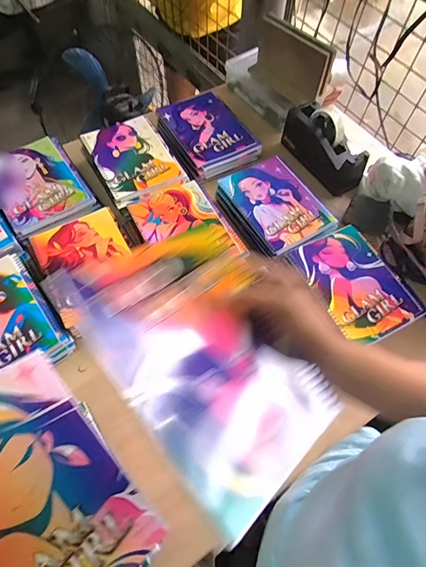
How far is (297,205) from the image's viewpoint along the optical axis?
72.4 cm

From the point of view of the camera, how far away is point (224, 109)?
846mm

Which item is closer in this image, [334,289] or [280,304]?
[280,304]

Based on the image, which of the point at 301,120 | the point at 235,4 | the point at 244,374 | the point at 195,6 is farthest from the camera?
the point at 195,6

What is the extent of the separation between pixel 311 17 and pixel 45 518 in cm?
124.9

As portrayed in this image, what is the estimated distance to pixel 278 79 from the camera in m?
0.877

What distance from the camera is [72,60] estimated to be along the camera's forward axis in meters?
1.042

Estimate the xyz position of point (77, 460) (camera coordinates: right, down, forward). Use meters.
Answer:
(-0.115, 0.151, 0.305)

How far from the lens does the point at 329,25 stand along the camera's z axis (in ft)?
2.994

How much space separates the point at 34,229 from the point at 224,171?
1.346 ft

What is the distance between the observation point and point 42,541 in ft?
0.884

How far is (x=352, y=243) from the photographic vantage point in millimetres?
680

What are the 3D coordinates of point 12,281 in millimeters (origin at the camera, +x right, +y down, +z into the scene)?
(-341, -3, 612)

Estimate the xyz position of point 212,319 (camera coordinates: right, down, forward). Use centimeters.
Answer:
(0.0, 2.8, 28.2)

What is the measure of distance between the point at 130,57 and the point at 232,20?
1.098 m

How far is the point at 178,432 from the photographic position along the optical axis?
0.213 m

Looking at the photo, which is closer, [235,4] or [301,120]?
[301,120]

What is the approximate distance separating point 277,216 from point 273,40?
0.462m

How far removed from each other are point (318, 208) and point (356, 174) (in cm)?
16.0

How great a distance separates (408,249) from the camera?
737mm

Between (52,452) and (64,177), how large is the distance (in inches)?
23.29

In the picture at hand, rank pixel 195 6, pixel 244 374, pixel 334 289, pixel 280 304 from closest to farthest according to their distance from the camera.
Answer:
pixel 244 374 → pixel 280 304 → pixel 334 289 → pixel 195 6

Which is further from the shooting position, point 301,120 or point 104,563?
point 301,120
